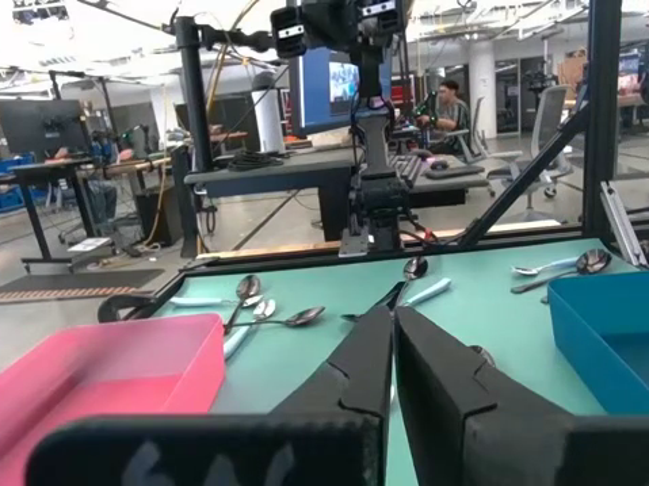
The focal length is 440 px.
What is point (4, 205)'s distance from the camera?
5.109 meters

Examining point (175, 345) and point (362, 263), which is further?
point (362, 263)

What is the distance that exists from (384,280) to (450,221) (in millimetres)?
537

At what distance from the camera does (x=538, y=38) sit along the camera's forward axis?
14.172ft

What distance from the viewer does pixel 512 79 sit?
442.9 cm

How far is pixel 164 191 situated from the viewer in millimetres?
4432

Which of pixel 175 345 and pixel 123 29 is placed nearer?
pixel 175 345

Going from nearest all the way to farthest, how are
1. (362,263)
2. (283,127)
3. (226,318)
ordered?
(226,318) → (362,263) → (283,127)

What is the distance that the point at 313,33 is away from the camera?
54.4cm

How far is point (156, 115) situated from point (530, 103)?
3.898 meters

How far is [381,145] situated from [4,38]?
17.190 ft

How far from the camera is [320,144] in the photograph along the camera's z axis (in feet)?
4.765

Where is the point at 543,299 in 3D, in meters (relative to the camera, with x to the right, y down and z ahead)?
(0.282, 0.073, 0.544)

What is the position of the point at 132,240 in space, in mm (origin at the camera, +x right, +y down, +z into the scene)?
(-1872, -26, 4398)

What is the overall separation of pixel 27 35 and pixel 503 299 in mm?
5416

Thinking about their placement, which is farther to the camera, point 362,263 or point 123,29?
point 123,29

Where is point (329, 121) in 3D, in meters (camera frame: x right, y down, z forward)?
(0.015, -0.308, 1.113)

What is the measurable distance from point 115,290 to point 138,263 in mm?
594

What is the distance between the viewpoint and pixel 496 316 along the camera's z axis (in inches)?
20.79

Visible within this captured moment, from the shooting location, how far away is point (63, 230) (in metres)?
4.452

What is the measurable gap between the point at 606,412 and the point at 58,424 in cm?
50.1

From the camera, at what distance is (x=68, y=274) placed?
3.884 m

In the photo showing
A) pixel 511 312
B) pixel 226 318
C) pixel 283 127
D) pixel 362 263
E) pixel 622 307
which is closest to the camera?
pixel 622 307
